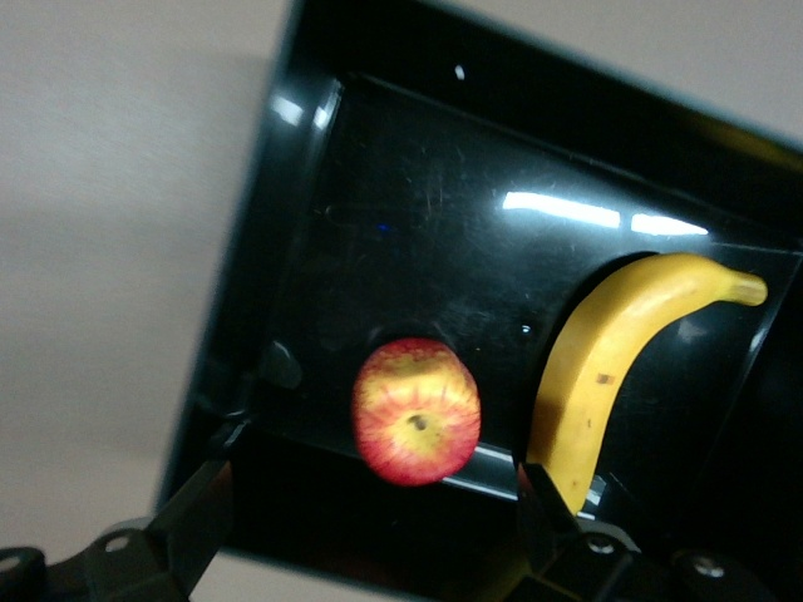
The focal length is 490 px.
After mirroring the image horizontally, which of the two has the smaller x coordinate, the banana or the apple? the banana
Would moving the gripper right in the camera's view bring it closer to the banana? yes
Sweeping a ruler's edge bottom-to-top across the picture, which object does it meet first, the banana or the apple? the apple
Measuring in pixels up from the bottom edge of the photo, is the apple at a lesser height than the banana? yes
